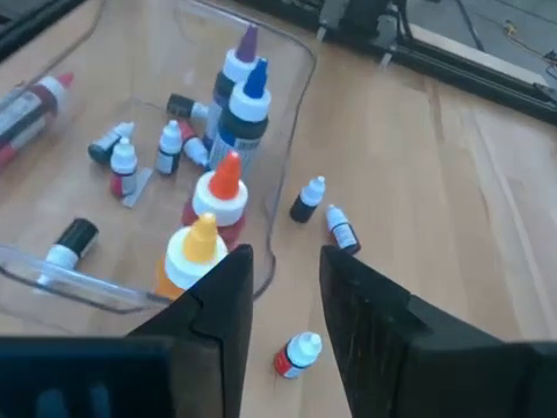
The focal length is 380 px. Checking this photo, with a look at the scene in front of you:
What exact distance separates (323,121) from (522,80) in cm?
46.4

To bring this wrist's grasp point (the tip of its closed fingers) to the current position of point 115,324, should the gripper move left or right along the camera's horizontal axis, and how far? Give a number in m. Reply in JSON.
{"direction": "left", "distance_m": 0.103}

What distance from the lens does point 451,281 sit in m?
0.34

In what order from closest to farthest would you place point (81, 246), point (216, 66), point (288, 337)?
1. point (81, 246)
2. point (288, 337)
3. point (216, 66)

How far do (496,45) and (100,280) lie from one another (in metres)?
3.90

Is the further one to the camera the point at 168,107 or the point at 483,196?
the point at 483,196

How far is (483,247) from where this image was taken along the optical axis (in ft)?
1.26

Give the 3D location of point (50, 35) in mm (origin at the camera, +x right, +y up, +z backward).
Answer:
(-241, 183, -379)

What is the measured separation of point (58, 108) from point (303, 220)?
0.23 m

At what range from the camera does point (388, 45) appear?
0.57 metres

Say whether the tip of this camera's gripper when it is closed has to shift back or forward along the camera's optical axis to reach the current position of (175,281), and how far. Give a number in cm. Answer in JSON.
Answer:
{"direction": "forward", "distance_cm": 4.8}

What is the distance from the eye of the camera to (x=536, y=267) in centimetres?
39.0

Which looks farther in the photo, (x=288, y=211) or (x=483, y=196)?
(x=483, y=196)

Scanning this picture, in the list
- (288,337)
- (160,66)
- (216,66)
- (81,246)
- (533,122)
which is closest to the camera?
(81,246)

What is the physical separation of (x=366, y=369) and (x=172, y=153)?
0.829 ft

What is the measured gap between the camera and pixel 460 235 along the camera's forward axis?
15.09 inches

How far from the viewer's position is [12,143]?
256 millimetres

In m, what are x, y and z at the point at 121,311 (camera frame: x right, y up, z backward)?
(-0.099, -0.064, -0.230)

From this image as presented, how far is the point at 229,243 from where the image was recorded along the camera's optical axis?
0.673 feet

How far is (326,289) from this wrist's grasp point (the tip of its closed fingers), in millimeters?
13

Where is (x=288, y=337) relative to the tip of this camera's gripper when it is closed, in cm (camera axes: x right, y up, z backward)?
(0.3, -6.9, -14.7)

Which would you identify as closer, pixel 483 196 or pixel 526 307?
pixel 526 307

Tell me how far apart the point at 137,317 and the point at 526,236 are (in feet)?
1.31

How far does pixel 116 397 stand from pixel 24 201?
274 millimetres

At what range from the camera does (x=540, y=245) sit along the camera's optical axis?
414 mm

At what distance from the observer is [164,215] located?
285 millimetres

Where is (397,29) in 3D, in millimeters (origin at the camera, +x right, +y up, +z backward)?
(180, 274, -585)
